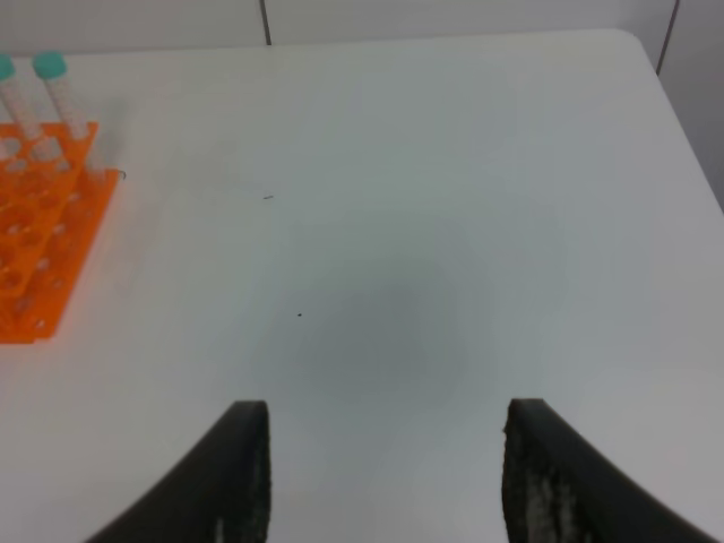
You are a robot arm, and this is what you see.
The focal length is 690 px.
Query: I need the actual distance from the rack @ [34, 260] to the spot at [233, 343], not the on-screen one. (Unit: cm)
Result: About 13.4 centimetres
Query: Determine whether the rack @ [34, 260] is positioned farther from the camera than the spot at [498, 191].
Result: No
Query: From the camera, how far is the spot at [40, 263]? (Unit: cm)
Result: About 46.1 centimetres
Query: How do the spot at [233, 343] and the spot at [104, 28] compare, which is closer to the camera?
Result: The spot at [233, 343]
Query: Estimate the camera's range to the spot at [371, 246]. (Unit: cm)
Result: About 50.1 centimetres
Query: Can you measure the spot at [402, 57] to the spot at [92, 227]? (Unit: cm)
Result: About 33.4 centimetres
Query: What depth does the camera see the spot at [402, 57] at? (Unit: cm)
Result: About 67.0 centimetres
Query: What's the range from the camera to the spot at [92, 227]? (Unit: cm)
Result: About 51.5 centimetres
